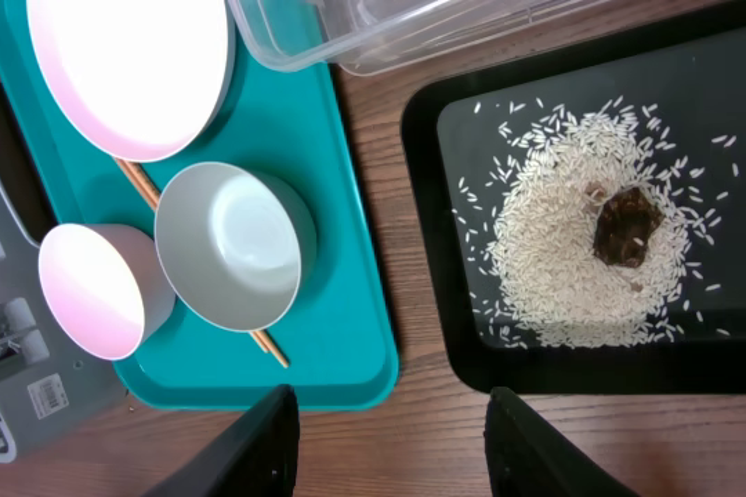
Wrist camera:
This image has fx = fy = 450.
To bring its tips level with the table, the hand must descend 20.6 cm.
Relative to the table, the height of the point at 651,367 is 1.5 cm.
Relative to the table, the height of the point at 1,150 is 2.3 cm.
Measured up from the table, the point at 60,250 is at 4.1 cm.
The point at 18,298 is 5.7 cm above the table.
